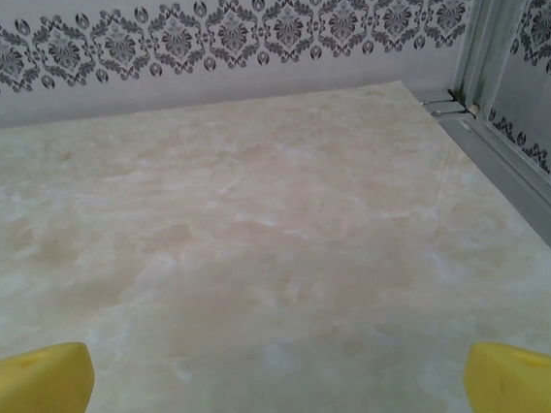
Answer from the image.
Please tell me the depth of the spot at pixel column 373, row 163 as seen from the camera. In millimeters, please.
Maybe 326 mm.
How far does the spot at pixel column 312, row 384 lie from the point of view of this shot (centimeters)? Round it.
18 cm, roughly.
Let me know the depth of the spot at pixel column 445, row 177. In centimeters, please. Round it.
Looks like 31 cm.
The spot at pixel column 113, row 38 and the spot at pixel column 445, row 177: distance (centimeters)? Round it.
34 cm or so.
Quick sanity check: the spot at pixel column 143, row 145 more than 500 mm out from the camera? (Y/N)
N
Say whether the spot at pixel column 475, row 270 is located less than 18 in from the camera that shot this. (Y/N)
Y
